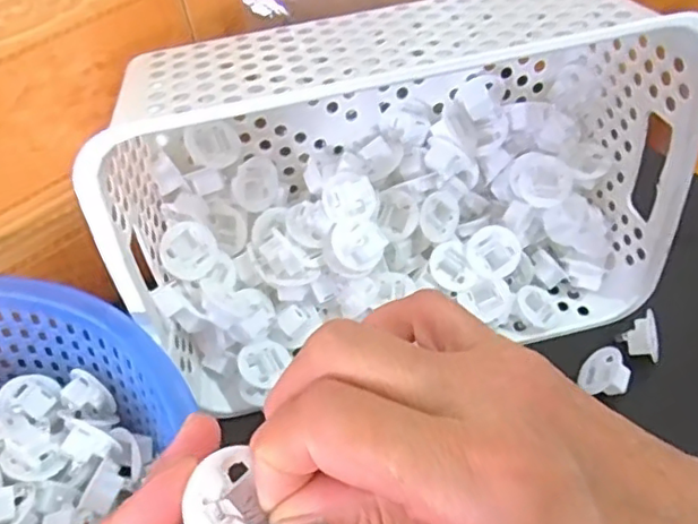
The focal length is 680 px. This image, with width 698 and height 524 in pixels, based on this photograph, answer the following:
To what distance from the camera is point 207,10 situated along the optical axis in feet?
1.378

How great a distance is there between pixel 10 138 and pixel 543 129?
1.040 ft

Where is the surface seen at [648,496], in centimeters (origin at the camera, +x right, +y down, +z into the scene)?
(7.4, 5.8, 16.3)

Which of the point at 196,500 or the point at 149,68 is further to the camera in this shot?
the point at 149,68

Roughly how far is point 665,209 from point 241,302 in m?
0.256

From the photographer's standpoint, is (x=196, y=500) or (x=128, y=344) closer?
(x=196, y=500)

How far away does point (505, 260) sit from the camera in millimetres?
437

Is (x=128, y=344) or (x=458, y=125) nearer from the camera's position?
(x=128, y=344)

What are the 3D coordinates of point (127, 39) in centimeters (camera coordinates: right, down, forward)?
(-12.5, -12.5, 39.7)

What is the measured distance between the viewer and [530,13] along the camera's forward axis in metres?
0.357

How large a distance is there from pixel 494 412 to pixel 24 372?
1.106 ft

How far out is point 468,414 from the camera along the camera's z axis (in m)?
0.154

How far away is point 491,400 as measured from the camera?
157 millimetres

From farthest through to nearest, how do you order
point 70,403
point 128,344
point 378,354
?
point 70,403 > point 128,344 > point 378,354

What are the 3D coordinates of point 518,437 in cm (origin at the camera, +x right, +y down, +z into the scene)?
(3.8, 3.9, 15.0)

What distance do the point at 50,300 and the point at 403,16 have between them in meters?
0.242

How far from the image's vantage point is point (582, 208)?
0.438m

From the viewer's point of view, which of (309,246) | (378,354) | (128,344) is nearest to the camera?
(378,354)

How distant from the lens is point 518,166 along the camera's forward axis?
442 mm

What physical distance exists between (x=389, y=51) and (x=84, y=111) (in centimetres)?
18.4

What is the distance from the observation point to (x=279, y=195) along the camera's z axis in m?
0.434

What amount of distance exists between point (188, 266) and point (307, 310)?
0.077 metres

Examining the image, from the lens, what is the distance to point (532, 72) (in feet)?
1.461
